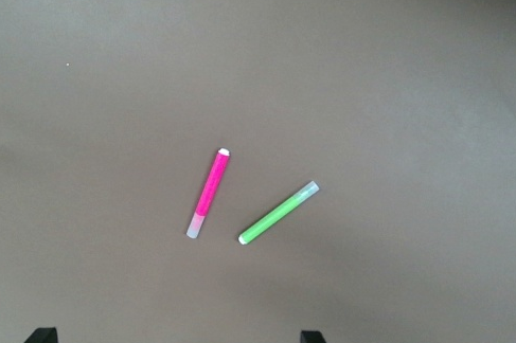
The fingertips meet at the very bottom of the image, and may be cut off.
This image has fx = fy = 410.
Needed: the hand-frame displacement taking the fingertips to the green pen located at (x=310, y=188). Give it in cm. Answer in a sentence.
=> 15.1 cm to the right, 1.6 cm up and 40.0 cm forward to get there.
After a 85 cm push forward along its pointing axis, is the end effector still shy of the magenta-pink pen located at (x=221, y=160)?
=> no
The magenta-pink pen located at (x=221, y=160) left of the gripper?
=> no
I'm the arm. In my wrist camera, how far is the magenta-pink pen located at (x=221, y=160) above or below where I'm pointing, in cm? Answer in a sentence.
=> I'd say 5.6 cm up.
